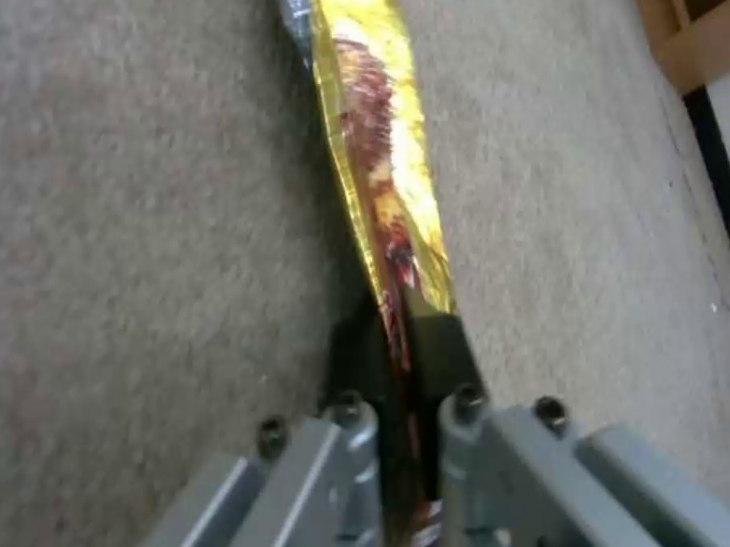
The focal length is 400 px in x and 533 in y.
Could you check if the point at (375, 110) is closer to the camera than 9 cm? No
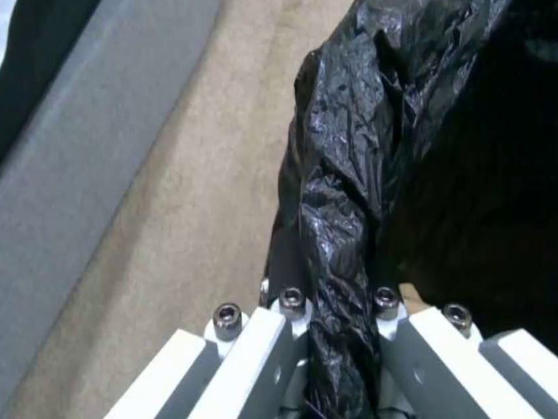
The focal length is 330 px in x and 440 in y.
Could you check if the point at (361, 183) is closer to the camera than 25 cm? Yes
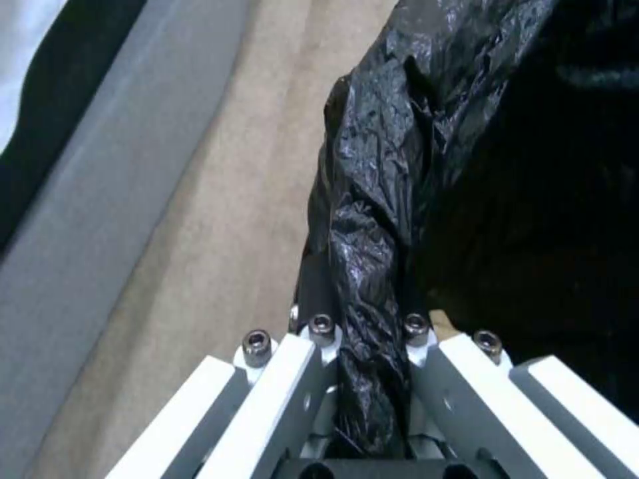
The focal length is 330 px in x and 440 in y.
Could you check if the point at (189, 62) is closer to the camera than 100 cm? Yes
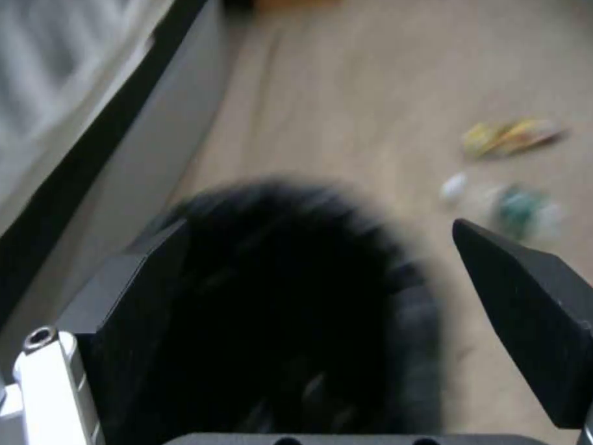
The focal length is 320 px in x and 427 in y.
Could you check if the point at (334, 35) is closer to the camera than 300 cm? Yes
